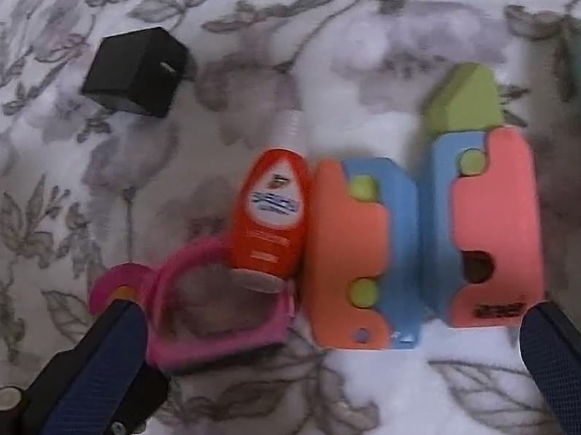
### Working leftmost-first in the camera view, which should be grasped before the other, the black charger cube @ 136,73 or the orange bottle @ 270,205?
the black charger cube

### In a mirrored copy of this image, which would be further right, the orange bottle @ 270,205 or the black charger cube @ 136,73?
the black charger cube

